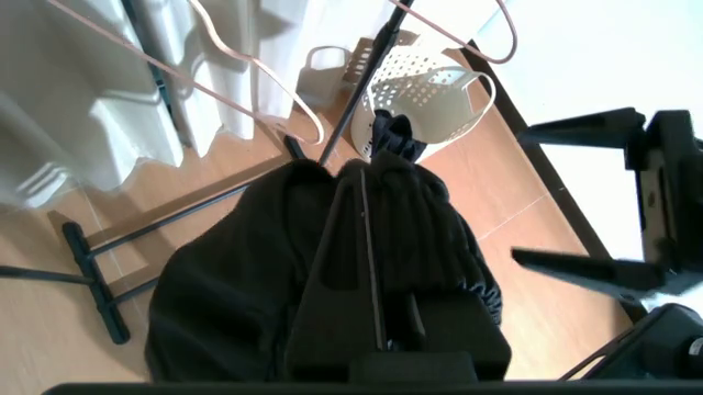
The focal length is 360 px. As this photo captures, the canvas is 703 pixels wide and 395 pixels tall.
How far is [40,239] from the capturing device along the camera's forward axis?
1.082m

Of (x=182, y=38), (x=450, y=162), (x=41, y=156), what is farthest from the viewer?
(x=450, y=162)

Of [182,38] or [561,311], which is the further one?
[561,311]

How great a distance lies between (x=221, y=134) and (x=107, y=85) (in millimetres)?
540

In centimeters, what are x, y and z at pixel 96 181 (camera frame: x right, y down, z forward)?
(-74.2, -4.5, 105.0)

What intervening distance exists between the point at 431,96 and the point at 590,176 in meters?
0.727

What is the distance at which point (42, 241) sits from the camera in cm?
108.2

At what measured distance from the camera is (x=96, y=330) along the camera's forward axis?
1058 millimetres

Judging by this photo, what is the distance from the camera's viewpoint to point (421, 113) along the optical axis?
1492mm

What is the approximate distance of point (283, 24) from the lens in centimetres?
87.8

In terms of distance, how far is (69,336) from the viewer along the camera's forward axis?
1038 mm

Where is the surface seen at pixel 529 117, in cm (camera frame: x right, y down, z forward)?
(79.4, -34.6, 156.4)

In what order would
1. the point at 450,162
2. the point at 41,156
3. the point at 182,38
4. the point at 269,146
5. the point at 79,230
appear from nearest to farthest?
the point at 182,38, the point at 41,156, the point at 79,230, the point at 269,146, the point at 450,162

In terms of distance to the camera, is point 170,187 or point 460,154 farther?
point 460,154

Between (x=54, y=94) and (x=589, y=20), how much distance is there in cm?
153.0

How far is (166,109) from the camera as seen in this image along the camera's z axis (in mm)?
917

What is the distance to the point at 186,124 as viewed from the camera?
1003 mm

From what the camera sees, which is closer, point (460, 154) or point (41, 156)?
point (41, 156)

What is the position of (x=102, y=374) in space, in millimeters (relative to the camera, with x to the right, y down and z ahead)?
(-708, 514, 1024)

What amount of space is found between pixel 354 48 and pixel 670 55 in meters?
0.943

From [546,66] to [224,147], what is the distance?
127.2 cm

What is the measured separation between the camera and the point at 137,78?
2.467 ft

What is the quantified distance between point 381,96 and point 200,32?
825mm
